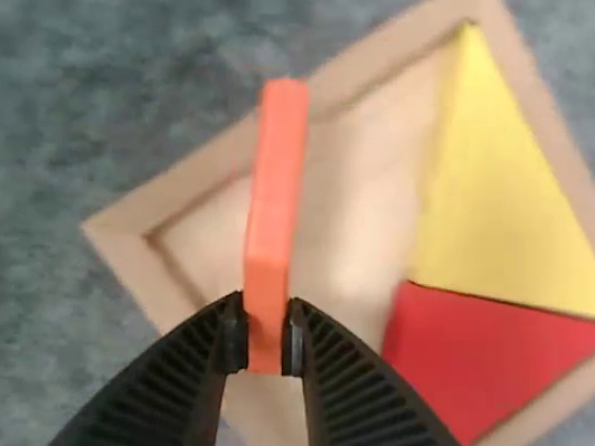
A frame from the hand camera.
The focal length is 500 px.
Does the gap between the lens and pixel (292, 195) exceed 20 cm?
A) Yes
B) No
B
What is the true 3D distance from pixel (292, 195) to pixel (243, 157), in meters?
0.022 m
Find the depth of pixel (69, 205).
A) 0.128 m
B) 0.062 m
A
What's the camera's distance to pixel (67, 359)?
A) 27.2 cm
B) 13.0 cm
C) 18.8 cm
B
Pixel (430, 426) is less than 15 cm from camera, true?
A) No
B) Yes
B
